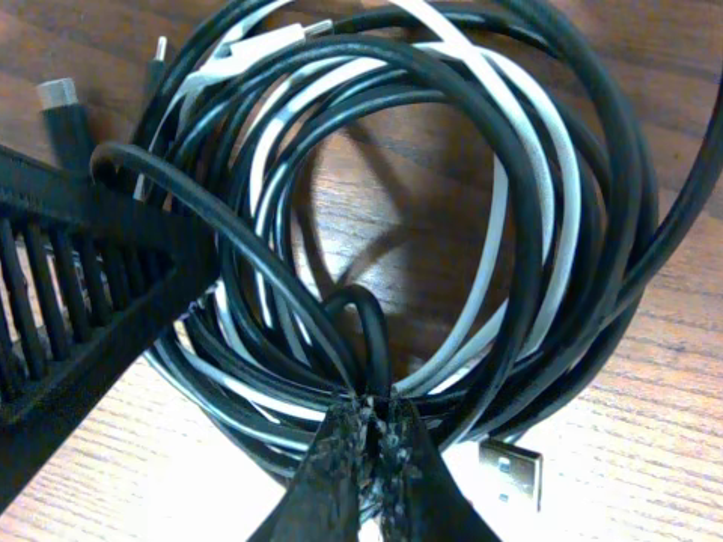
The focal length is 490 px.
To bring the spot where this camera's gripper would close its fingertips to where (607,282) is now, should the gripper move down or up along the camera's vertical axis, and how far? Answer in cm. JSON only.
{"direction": "up", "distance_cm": 3.2}

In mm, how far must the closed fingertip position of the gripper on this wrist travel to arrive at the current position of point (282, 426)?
31

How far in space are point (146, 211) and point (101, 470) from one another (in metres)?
0.10

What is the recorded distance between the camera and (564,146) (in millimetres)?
100

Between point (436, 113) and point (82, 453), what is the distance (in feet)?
0.50

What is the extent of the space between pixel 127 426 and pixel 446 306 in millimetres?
108

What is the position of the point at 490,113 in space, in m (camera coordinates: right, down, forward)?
(0.025, -0.031, 0.095)

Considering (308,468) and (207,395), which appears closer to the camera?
(308,468)

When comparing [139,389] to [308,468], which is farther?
[139,389]

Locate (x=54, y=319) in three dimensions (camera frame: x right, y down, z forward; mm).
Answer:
(-53, 8, 83)

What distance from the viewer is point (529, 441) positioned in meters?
0.13

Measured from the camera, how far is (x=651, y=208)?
10.1cm

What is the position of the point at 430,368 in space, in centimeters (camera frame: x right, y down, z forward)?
(1.6, 2.3, 11.7)

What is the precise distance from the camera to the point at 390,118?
0.12m

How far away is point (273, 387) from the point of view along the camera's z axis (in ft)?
0.39

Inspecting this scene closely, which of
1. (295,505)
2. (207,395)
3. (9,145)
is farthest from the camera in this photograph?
(9,145)

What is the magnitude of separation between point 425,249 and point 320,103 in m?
0.04

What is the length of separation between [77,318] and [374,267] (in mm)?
70

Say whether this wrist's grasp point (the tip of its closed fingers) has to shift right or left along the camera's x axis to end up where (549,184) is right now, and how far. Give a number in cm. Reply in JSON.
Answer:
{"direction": "right", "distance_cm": 3.9}

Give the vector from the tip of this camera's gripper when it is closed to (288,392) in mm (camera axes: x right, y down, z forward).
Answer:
(-17, -5, 23)

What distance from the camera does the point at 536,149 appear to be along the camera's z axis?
3.92 inches

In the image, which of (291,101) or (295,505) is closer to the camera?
(295,505)

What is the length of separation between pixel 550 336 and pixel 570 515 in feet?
0.21

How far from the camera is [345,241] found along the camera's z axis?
0.431 ft

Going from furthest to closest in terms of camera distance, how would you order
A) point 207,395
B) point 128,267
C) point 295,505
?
point 207,395
point 128,267
point 295,505

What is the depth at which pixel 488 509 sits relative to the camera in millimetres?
136

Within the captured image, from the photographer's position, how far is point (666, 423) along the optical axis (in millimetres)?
124
